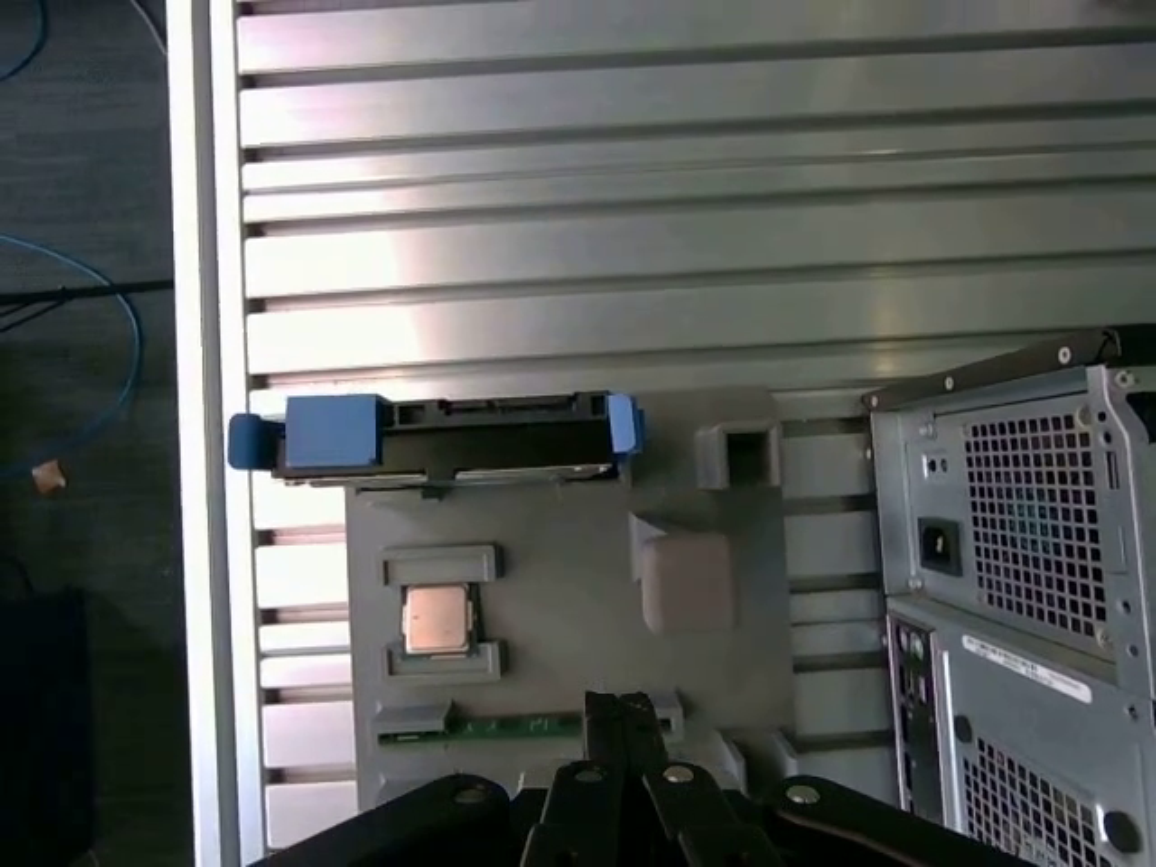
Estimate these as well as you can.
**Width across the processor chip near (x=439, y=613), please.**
3.2 centimetres.

